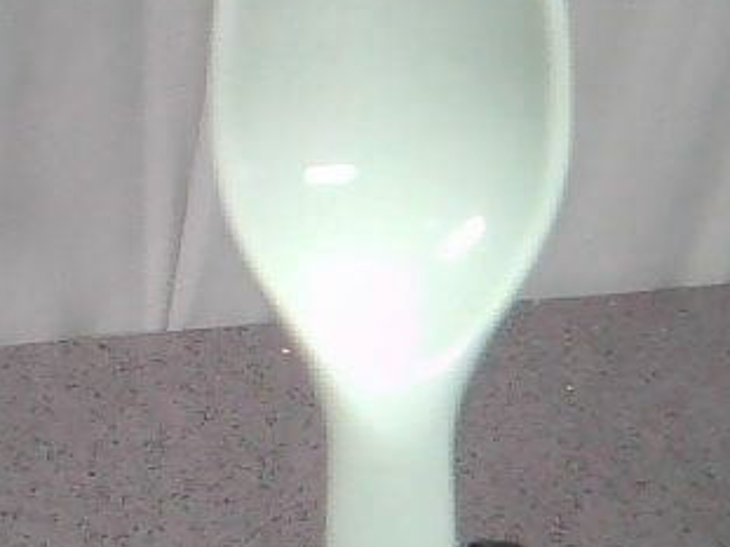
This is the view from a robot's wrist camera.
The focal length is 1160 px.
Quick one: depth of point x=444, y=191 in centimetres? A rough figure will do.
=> Close to 14 cm.
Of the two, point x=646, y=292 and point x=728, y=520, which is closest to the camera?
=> Point x=728, y=520 is nearer.
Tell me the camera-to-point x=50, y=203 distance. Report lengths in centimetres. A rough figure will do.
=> Depth: 64 cm.
